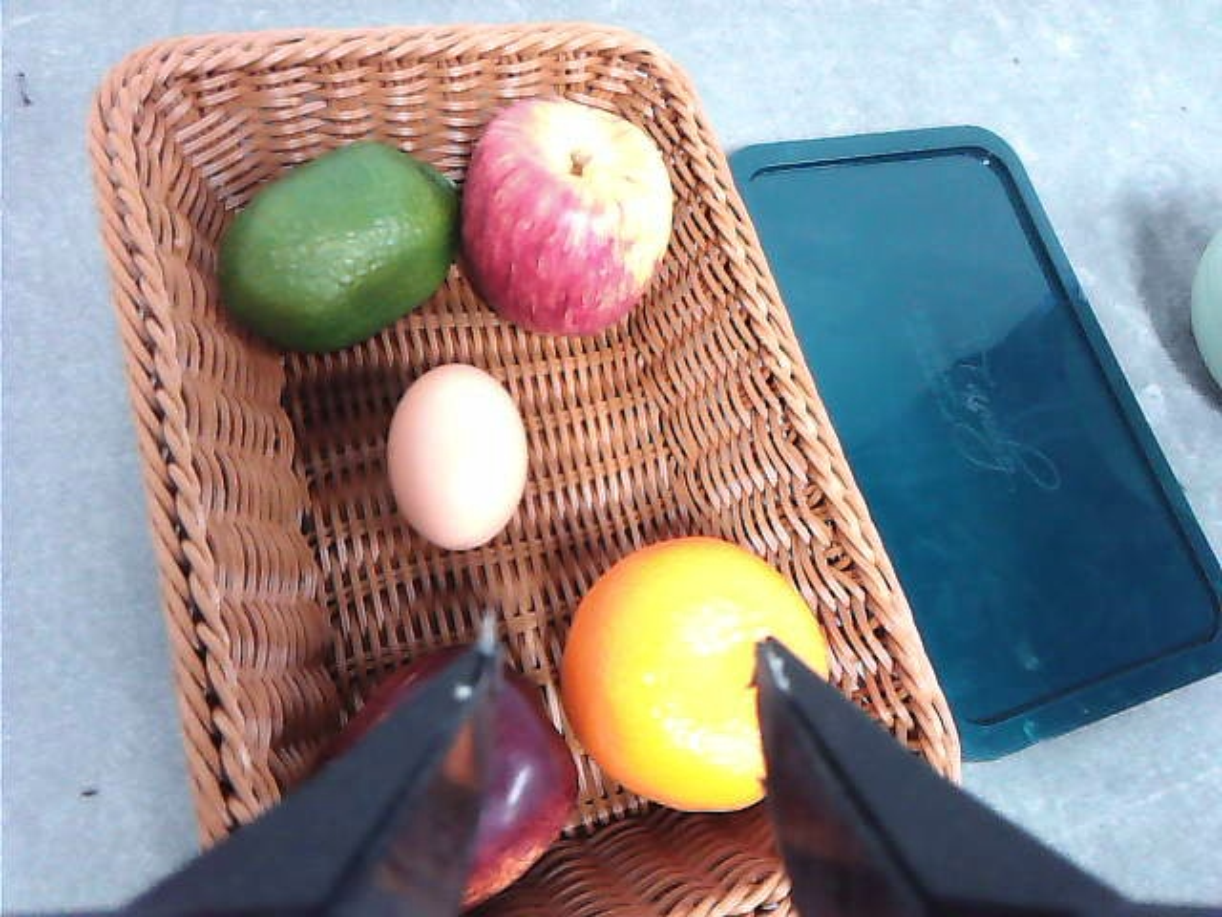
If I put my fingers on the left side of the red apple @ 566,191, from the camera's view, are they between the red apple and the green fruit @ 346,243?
yes
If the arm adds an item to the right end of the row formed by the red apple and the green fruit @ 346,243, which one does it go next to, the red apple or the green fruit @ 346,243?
the red apple
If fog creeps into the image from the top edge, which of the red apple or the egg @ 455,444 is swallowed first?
the red apple
